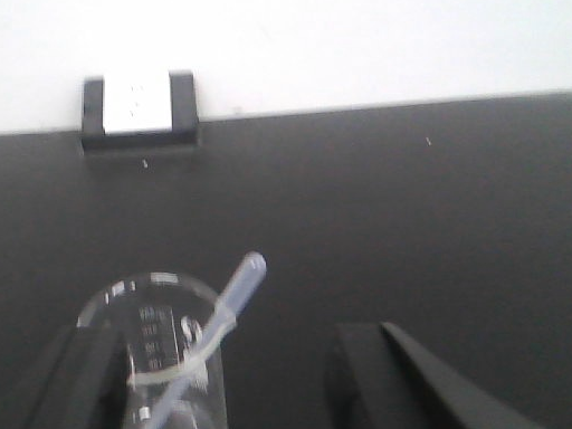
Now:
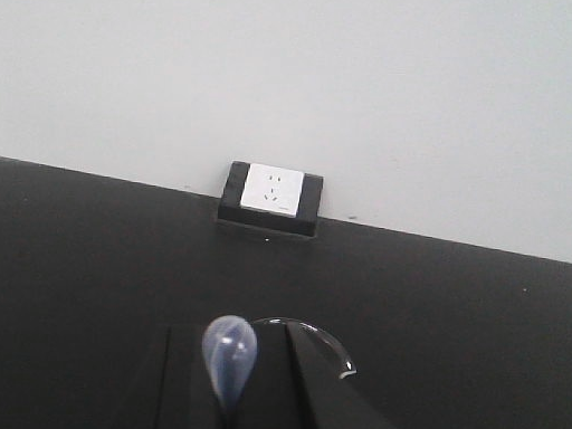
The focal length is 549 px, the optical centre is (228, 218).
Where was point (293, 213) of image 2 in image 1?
[168, 125]
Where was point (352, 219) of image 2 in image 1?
[237, 110]
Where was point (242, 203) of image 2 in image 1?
[107, 129]
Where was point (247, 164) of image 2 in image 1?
[100, 80]
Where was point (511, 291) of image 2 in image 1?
[415, 146]
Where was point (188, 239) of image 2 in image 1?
[51, 189]
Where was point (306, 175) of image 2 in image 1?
[172, 75]
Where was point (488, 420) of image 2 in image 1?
[414, 306]
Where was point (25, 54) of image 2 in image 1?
out of view
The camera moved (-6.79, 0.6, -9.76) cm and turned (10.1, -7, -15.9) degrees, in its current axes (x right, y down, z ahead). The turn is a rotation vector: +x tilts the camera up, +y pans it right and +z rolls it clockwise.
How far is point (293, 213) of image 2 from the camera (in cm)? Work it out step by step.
Same point in image 1: (168, 125)
Lens distortion: small
With the camera's turn undone = (168, 125) rotated by (-10.1, 7, 15.9) degrees = (249, 218)
Shift in x = 249 - 293 = -44 px
Pixels from centre = 249 - 228 = 21 px
Depth = (focal length * move right - pixels from centre * move ahead) / shift = (549 * (-6.79) - 21 * (-9.76)) / (-44) = (-3727.71 - (-204.96)) / (-44) = -3522.75 / (-44) = 80.1 cm
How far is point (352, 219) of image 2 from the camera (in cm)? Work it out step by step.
Same point in image 1: (237, 110)
Lens distortion: small
With the camera's turn undone = (237, 110) rotated by (-10.1, 7, 15.9) degrees = (319, 222)
Shift in x = 319 - 352 = -33 px
Pixels from centre = 319 - 228 = 91 px
Depth = (focal length * move right - pixels from centre * move ahead) / shift = (549 * (-6.79) - 91 * (-9.76)) / (-33) = (-3727.71 - (-888.16)) / (-33) = -2839.55 / (-33) = 86.0 cm
